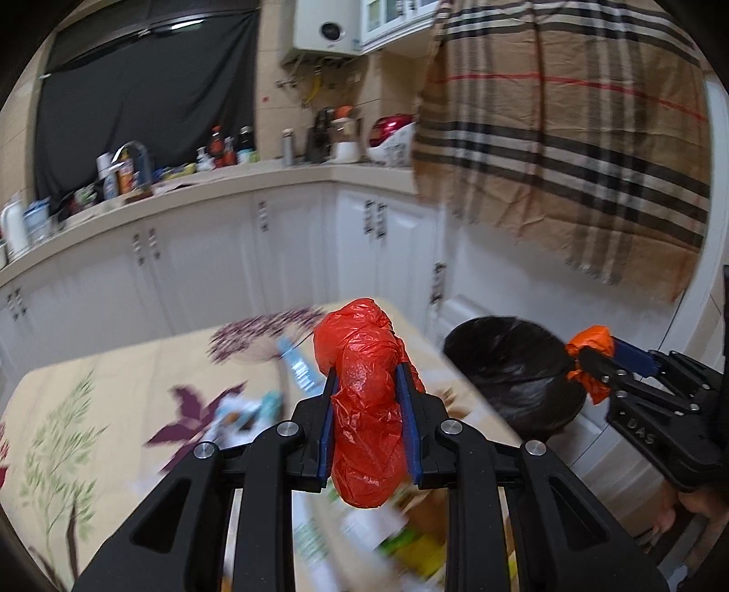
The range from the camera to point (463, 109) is 17.4 inches.
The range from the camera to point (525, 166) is 14.9 inches.
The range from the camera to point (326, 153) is 49.4 inches.
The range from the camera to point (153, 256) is 31.3 inches.
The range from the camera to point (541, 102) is 11.7 inches.
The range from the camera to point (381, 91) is 44.1 inches.
